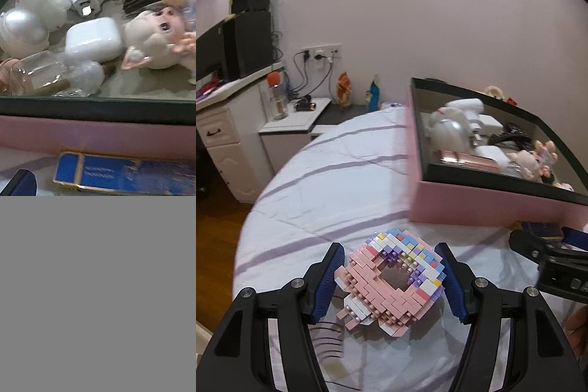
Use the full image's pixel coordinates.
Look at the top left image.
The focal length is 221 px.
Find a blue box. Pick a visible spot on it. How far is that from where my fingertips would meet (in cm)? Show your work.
Where the fingertips would meet: at (128, 171), depth ≈ 12.9 cm
Blue box: at (127, 175), depth ≈ 10.9 cm
Forward = object depth - fingertip depth = 10.9 - 12.9 = -2.0 cm
Right of the fingertips ≈ -0.1 cm
Down from the fingertips ≈ -0.3 cm
Distance = √(forward² + right² + down²) = √((-2.0)² + (-0.1)² + (-0.3)²) = 2.0 cm
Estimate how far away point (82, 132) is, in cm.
9.7
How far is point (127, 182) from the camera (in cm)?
10.8
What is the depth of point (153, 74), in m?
0.153
